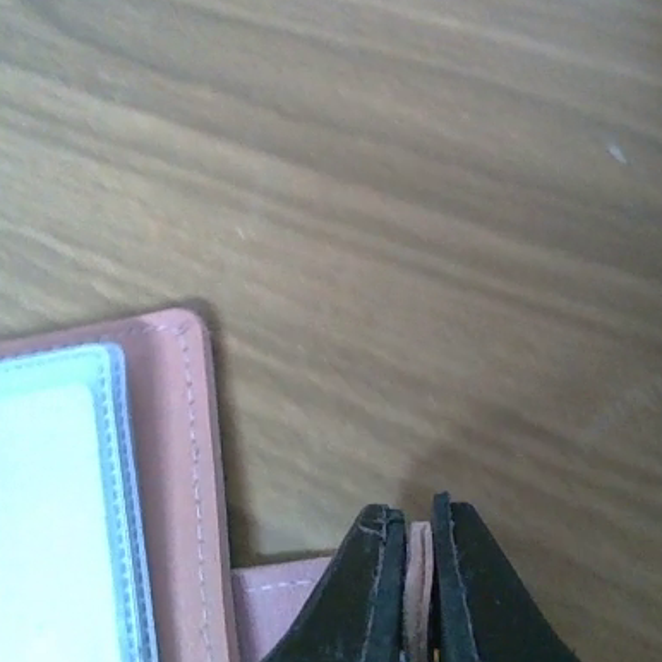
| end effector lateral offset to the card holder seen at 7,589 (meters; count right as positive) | -0.064 |
